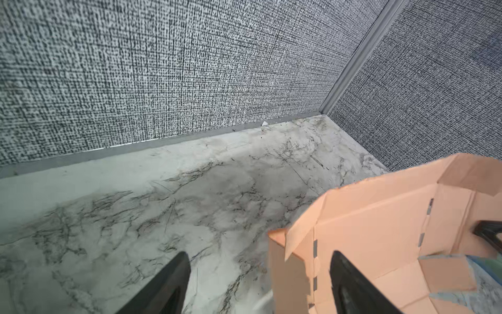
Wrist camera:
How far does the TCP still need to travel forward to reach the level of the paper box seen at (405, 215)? 9.4 cm
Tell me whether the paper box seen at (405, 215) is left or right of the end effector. Right
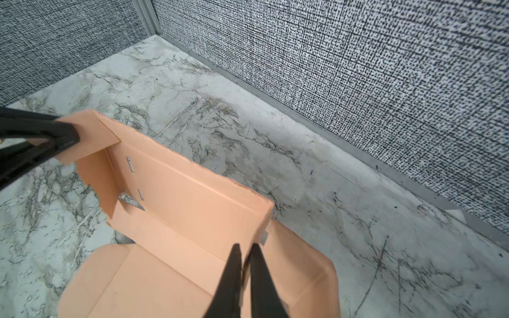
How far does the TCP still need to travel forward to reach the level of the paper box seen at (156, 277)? 6.6 cm
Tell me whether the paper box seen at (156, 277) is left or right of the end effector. Left
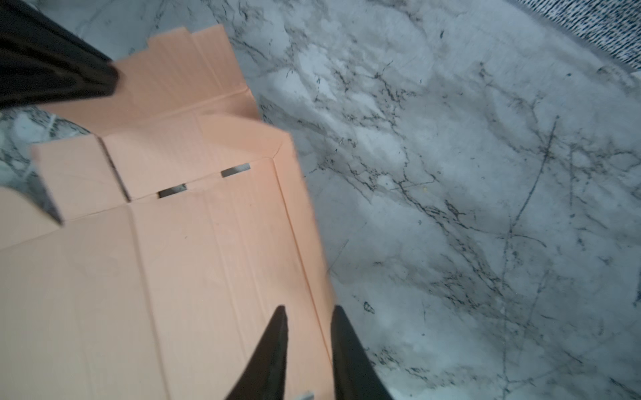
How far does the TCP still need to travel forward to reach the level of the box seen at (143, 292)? 4.0 cm
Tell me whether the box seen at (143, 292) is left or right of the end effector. Left
